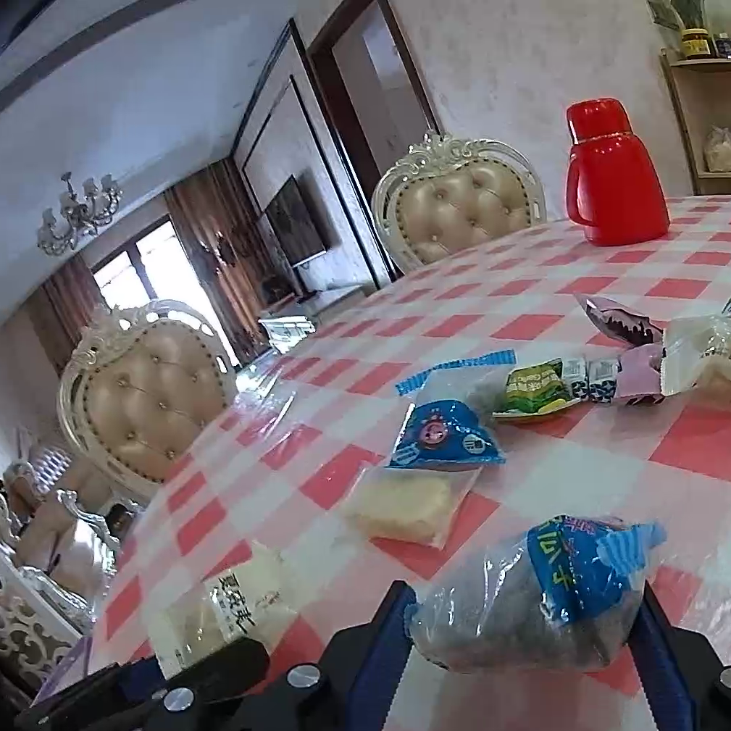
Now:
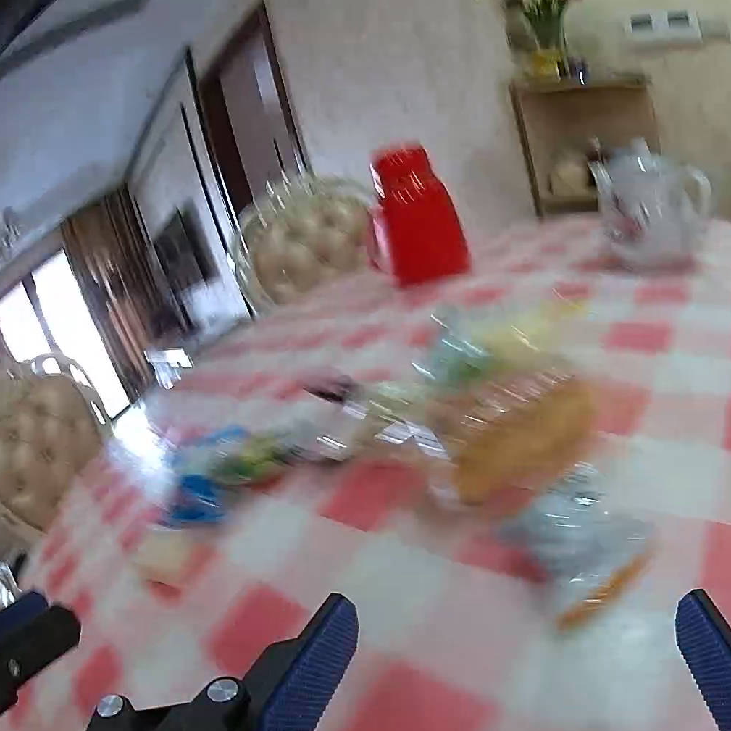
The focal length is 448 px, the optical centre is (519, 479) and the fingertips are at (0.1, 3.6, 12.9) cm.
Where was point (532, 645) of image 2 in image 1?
out of view
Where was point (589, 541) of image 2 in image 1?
out of view
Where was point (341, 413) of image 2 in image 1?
[658, 349]
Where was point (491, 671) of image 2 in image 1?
out of view
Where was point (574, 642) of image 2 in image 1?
out of view
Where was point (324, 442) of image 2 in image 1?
[649, 377]
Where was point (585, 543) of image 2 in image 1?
out of view
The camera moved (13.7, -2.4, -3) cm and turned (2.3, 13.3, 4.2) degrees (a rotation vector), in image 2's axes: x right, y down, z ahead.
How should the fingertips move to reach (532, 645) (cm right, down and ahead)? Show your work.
In image 1: out of view, so can't triangulate
Depth ≈ 16.9 cm
Right of the camera ≈ 0.5 cm
Down from the camera ≈ 6.6 cm
From the fingertips = (right, down, depth) - fingertips = (0.5, 6.6, 16.9) - (0.1, 3.6, 12.9) = (0.4, 3.0, 4.0) cm
Would the fingertips close on that exact spot? no
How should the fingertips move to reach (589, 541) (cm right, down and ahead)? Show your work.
In image 1: out of view, so can't triangulate
Depth ≈ 17.4 cm
Right of the camera = (x - centre x) × depth / focal length = (589 - 519) × 17.4 / 448 = 2.7 cm
Down from the camera = (y - centre y) × depth / focal length = (541 - 479) × 17.4 / 448 = 2.4 cm
From the fingertips = (right, down, depth) - fingertips = (2.7, 2.4, 17.4) - (0.1, 3.6, 12.9) = (2.6, -1.2, 4.5) cm
Would the fingertips close on that exact spot? no
